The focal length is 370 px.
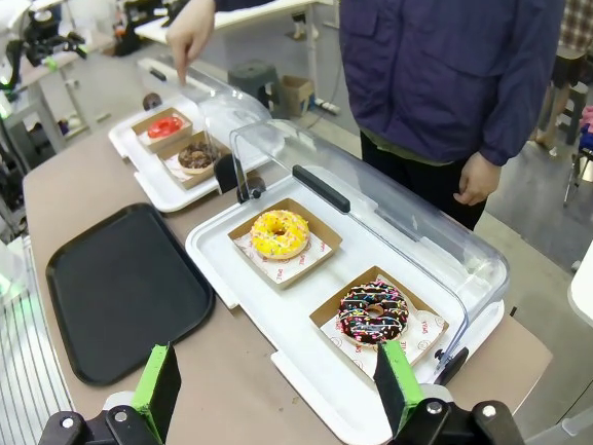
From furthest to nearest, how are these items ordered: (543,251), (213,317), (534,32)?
(543,251)
(213,317)
(534,32)

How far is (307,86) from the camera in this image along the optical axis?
230.5 cm

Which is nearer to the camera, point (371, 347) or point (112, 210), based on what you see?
point (371, 347)

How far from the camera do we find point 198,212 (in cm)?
69.4

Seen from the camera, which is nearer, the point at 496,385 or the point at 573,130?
the point at 496,385

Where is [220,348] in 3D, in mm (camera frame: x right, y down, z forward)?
(-110, 181, 511)

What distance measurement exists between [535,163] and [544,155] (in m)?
0.098

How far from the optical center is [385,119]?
0.631 meters

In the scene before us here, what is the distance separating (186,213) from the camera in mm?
697

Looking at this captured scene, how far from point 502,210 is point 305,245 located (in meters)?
1.418

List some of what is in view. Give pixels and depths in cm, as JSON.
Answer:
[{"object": "large black tray", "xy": [121, 286], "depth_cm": 58.6}, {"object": "yellow donut", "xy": [280, 233], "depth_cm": 58.3}]

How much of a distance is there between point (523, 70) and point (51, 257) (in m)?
0.880

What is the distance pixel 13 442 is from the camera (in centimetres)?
40.5

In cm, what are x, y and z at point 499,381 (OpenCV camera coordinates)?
(26.2, 20.2, 40.2)

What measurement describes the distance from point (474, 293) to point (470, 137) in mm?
287

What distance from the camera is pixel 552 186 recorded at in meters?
1.603

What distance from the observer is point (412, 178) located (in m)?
0.728

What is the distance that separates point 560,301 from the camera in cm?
122.0
